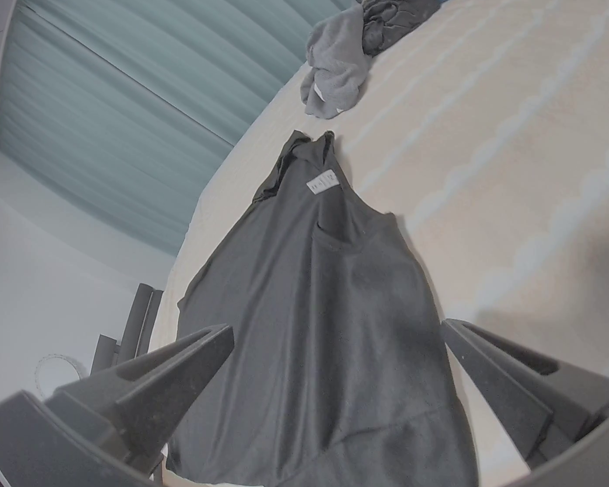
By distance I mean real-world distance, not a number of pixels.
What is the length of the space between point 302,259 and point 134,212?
2.506m

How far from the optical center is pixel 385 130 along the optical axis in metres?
0.225

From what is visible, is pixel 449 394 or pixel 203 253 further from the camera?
pixel 203 253

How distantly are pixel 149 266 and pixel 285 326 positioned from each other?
106.23 inches

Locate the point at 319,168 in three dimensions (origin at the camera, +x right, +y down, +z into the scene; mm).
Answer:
(19, -98, 287)

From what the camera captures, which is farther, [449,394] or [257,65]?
[257,65]

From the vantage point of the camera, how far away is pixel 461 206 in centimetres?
13.1

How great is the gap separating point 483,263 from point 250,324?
261 mm

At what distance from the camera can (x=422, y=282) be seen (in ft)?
0.431

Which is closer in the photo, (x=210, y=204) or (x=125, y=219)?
(x=210, y=204)

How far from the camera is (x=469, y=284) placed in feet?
0.366

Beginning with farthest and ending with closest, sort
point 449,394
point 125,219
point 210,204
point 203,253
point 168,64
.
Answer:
point 125,219 > point 168,64 > point 210,204 > point 203,253 > point 449,394

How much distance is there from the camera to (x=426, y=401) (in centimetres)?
10.0

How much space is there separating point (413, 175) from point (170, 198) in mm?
2259

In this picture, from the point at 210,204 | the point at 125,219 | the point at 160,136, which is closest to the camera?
the point at 210,204

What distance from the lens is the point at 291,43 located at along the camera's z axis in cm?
108.7

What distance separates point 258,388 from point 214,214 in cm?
66.6

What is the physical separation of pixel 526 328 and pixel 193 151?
198.1cm

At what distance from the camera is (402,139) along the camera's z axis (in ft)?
0.651

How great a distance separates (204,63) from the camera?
113.8 cm

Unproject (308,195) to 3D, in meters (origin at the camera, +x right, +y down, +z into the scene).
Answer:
(0.005, -0.061, 0.287)

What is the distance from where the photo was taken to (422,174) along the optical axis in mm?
167

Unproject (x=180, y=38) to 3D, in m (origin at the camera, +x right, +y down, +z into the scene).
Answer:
(-0.833, -1.240, 0.989)
